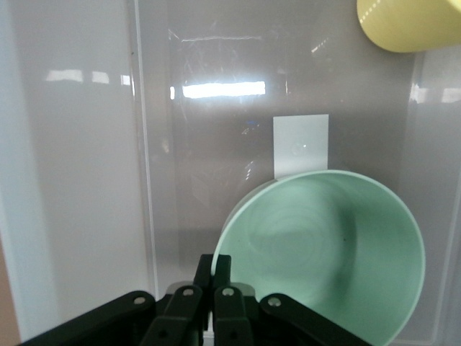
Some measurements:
- Does a 2 centimetres opening suffice to grasp the small white label located at (x=300, y=135) across its width?
- No.
